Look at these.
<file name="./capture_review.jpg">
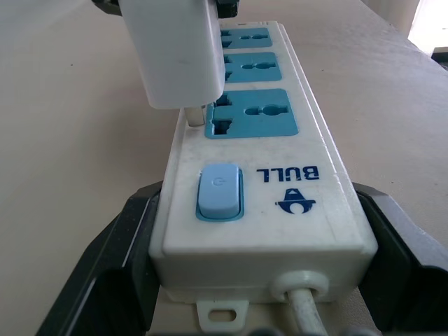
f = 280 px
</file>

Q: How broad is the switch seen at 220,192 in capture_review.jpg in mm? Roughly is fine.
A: 11 mm.
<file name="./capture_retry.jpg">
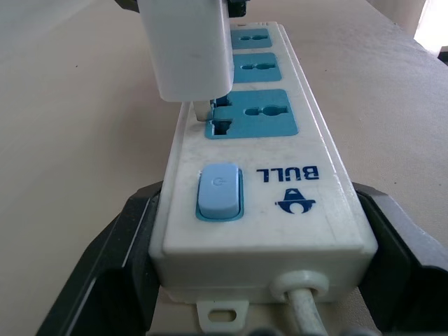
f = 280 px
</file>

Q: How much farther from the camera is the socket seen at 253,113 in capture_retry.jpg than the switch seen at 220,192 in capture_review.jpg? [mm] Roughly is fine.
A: 36 mm.
